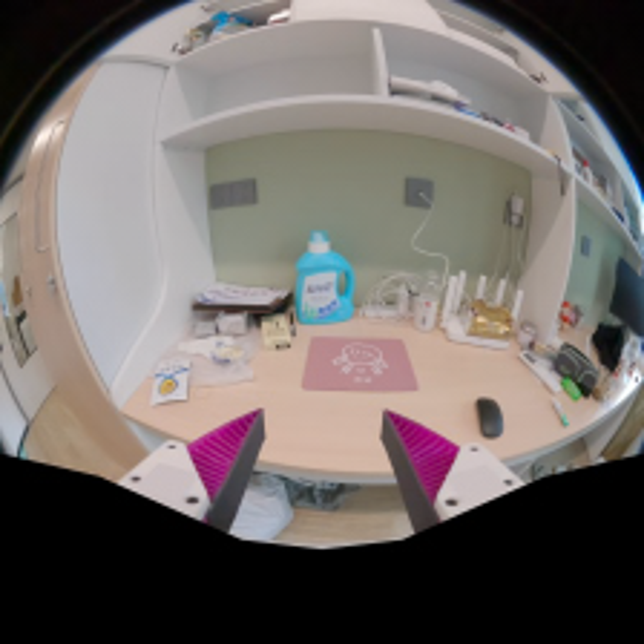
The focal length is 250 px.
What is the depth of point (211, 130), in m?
0.455
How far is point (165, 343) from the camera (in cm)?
61.6
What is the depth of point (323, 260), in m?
0.682
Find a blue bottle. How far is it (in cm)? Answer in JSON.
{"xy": [326, 280], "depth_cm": 71.1}
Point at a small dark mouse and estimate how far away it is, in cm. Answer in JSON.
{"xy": [490, 418], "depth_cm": 39.6}
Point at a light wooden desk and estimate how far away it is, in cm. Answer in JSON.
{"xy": [332, 426], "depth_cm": 44.5}
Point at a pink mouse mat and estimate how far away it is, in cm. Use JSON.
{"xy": [360, 363], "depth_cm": 60.7}
